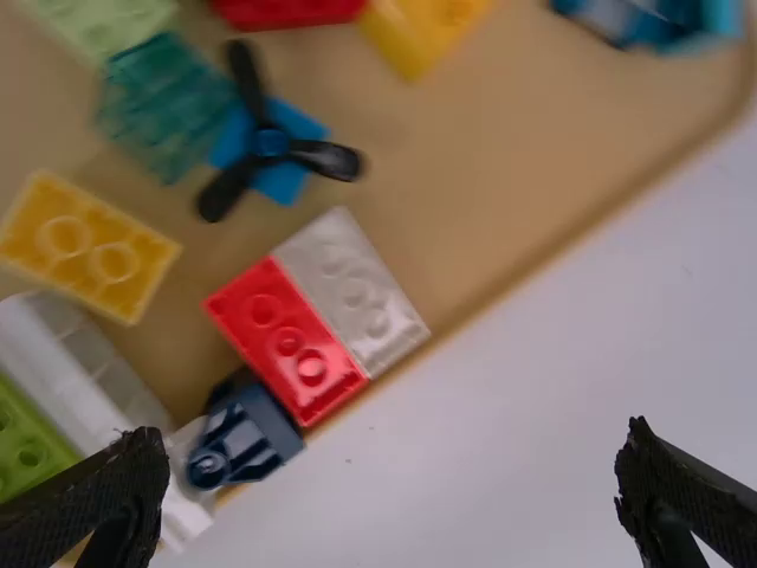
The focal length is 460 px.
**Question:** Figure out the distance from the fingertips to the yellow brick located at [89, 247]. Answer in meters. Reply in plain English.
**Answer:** The yellow brick located at [89, 247] sits 0.127 m from the gripper's fingertips.

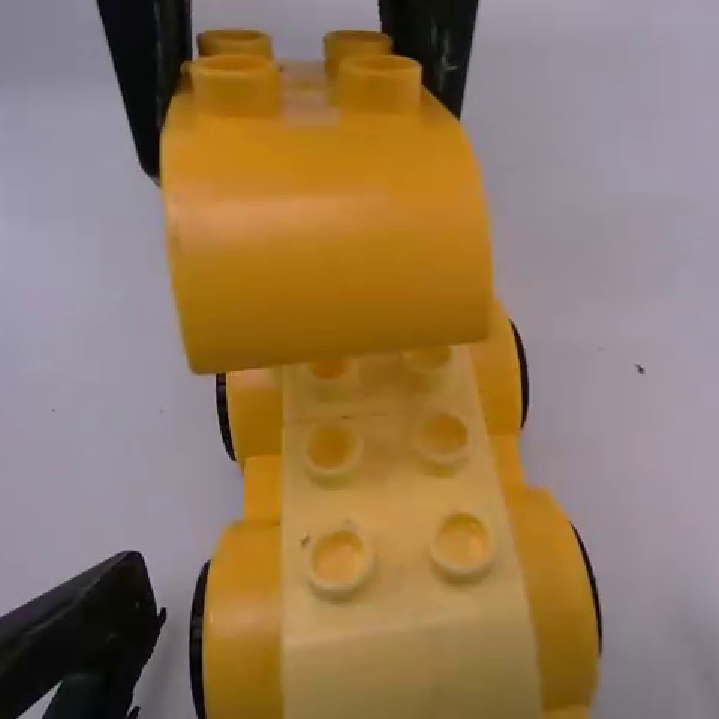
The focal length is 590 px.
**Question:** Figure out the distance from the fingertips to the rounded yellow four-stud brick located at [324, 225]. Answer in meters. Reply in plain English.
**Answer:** The rounded yellow four-stud brick located at [324, 225] sits 0.062 m from the gripper's fingertips.

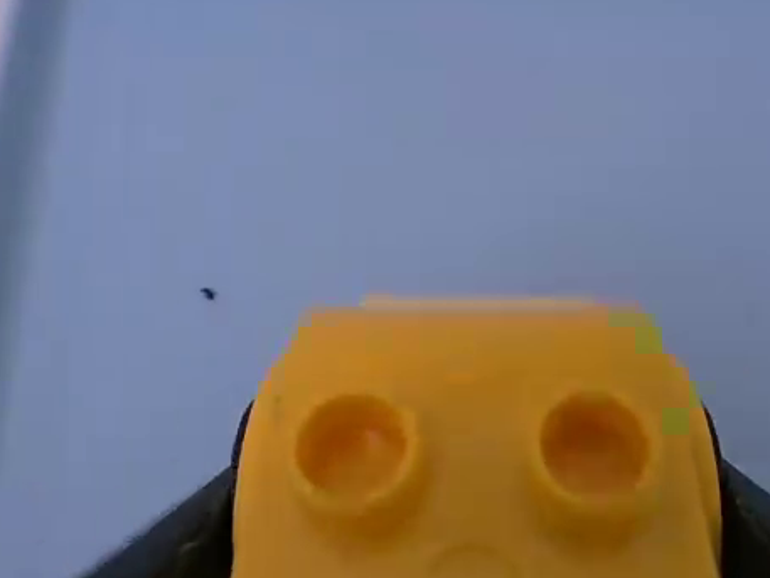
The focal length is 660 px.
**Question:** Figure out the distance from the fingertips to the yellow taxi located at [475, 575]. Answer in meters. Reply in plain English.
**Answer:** The yellow taxi located at [475, 575] sits 0.028 m from the gripper's fingertips.

